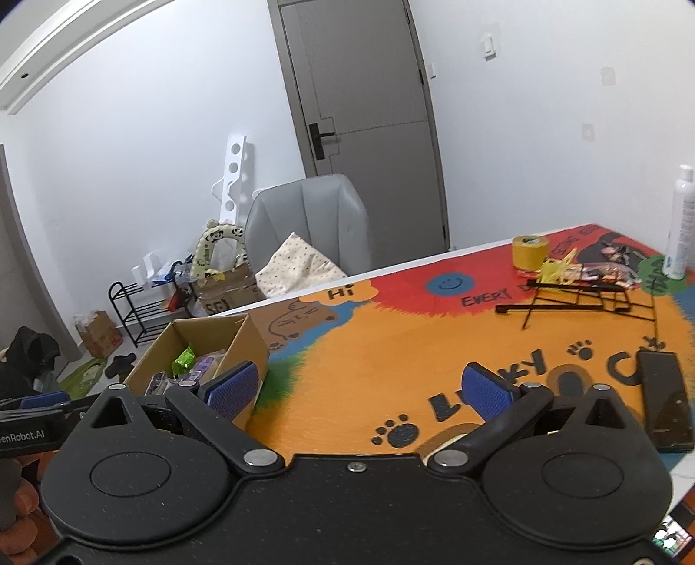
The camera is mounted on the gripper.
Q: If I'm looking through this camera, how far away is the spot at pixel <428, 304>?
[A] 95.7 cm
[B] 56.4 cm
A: B
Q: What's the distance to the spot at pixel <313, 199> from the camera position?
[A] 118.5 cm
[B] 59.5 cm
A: A
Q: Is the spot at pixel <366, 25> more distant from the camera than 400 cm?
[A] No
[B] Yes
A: A
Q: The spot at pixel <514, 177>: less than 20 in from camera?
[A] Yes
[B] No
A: B
